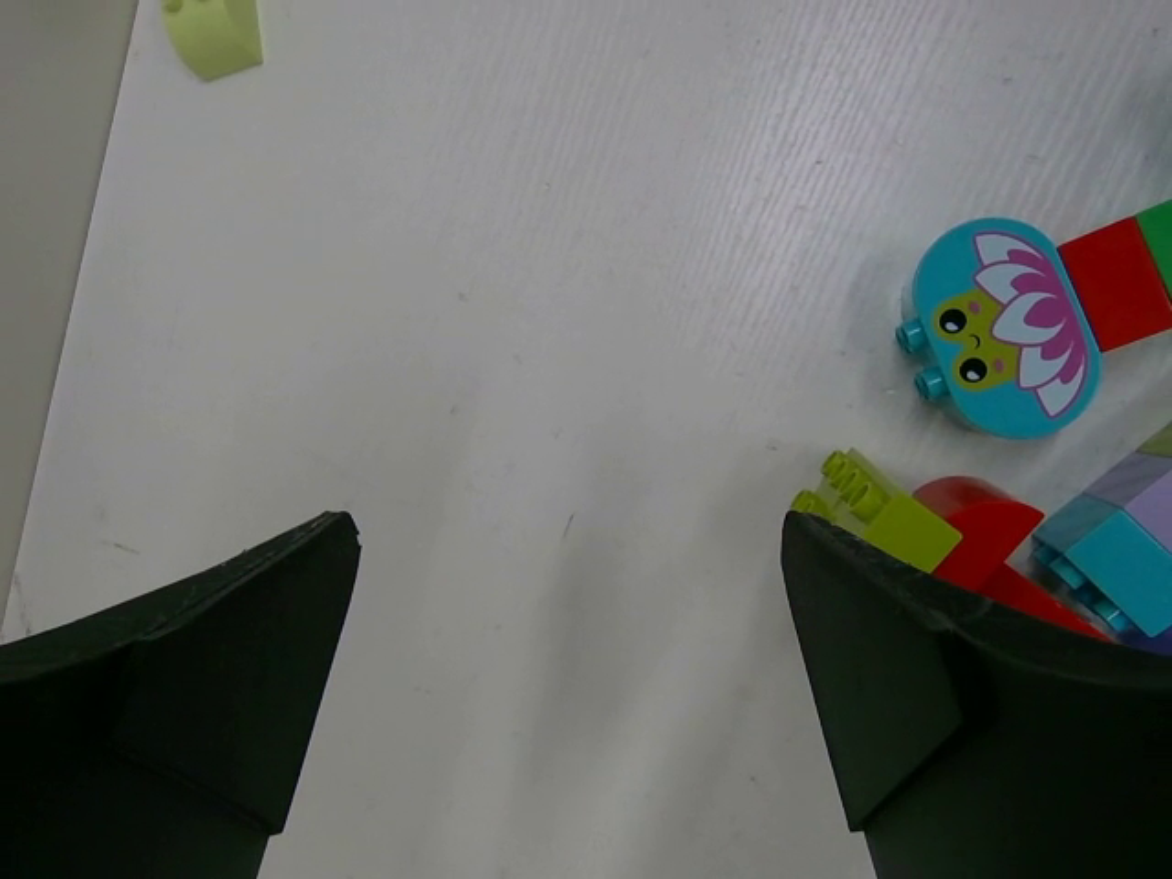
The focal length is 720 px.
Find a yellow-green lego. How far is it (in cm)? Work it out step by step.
Position in the image: (213, 35)
Opposite edges: (171, 40), (260, 40)
Apparent span = 260 - 171 = 89 px
Physical span ~ 3.6 cm
Depth = focal length * physical span / apparent span = 720 * 3.6 / 89 = 29.1 cm
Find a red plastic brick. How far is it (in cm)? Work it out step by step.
Position in the image: (1112, 270)
Opposite edges: (1096, 230), (1140, 337)
Apparent span = sqrt((1140 - 1096)**2 + (337 - 230)**2) = 116 px
Physical span ~ 3.1 cm
Depth = focal length * physical span / apparent span = 720 * 3.1 / 116 = 19.2 cm
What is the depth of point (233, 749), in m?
0.10
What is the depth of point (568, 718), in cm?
28.0
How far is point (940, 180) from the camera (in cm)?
22.8
